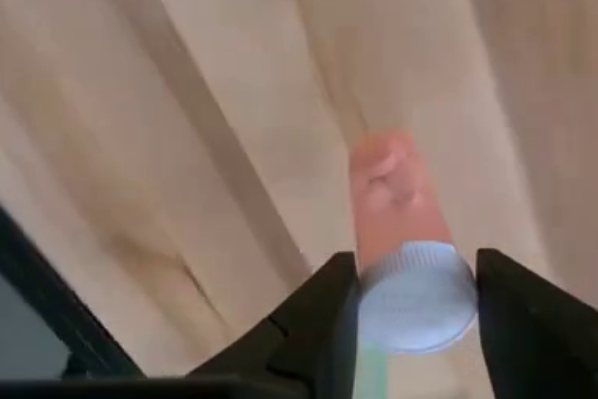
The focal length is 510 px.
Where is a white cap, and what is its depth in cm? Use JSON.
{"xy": [419, 292], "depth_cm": 10.1}
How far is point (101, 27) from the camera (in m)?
0.161
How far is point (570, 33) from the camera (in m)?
0.161
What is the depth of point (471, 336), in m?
0.222
